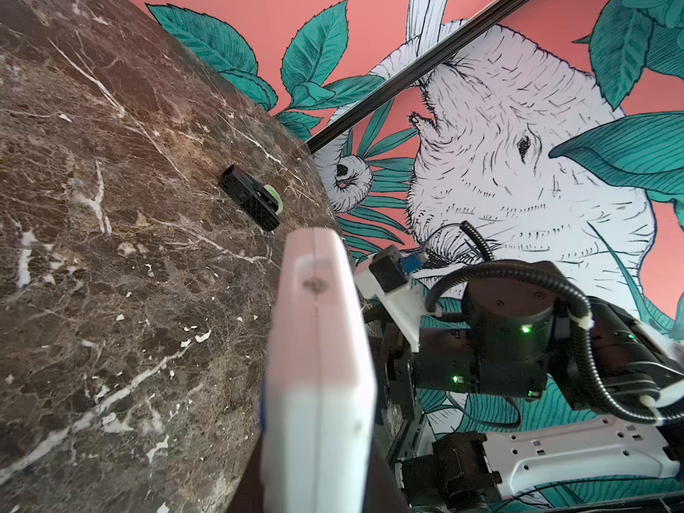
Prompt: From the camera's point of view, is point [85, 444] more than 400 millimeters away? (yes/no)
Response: No

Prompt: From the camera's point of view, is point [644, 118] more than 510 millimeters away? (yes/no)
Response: Yes

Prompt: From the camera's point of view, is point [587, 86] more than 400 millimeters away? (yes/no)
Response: Yes

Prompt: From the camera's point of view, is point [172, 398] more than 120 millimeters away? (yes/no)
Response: Yes

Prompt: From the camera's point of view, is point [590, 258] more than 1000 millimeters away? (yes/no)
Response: No

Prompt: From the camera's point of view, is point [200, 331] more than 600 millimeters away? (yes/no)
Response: No

